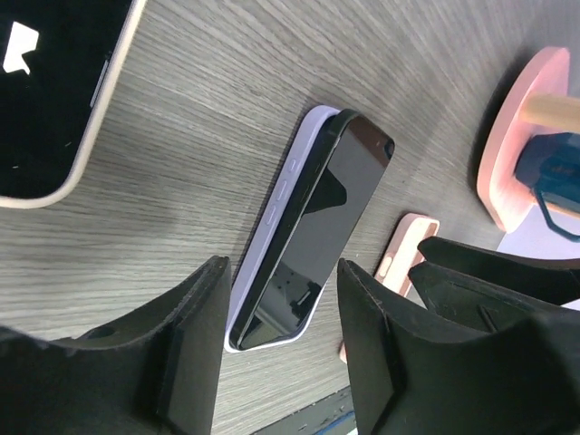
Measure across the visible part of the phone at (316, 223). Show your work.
Physical size ~ 15.0 cm
Endpoints: (255, 348), (368, 120)
Size in pixels = sqrt((368 - 255)**2 + (348 - 120)**2) = 254 px
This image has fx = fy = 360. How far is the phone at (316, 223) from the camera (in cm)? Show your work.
Distance from the camera = focal length * physical size / size in pixels = 360 * 15.0 / 254 = 21.3 cm
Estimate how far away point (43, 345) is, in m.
0.038
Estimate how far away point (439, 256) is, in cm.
24.2
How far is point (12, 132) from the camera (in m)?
0.094
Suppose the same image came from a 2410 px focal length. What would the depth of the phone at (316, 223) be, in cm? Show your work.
Distance from the camera = focal length * physical size / size in pixels = 2410 * 15.0 / 254 = 142.3 cm
